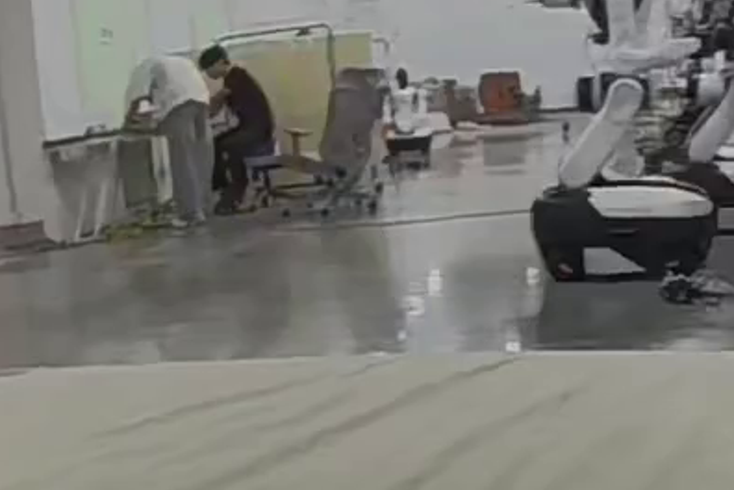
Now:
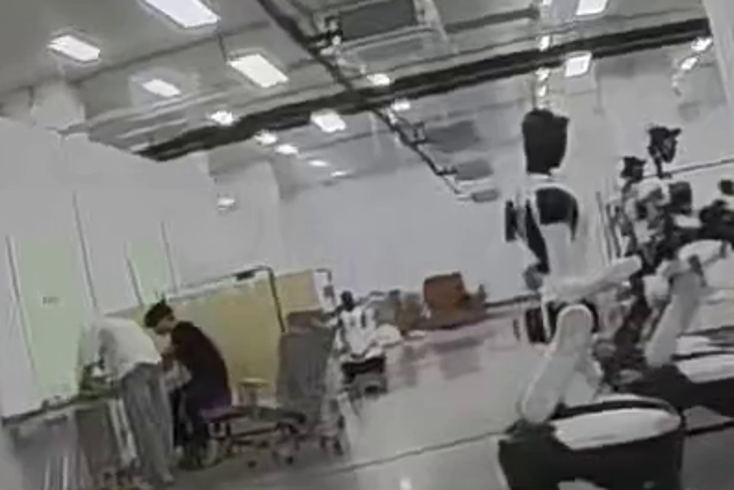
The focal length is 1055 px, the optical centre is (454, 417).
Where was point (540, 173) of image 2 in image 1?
out of view
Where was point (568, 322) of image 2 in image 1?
[618, 94]
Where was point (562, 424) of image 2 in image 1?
[597, 192]
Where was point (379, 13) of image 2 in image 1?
out of view
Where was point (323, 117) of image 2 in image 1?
out of view
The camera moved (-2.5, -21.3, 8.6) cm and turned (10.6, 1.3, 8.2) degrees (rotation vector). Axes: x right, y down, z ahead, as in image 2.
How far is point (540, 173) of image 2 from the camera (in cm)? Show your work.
Same point in image 1: out of view, so can't triangulate
Depth ~ 411.4 cm
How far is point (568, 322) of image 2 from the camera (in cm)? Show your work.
Same point in image 1: (618, 94)
Lens distortion: too large to triangulate
Depth ~ 412.1 cm
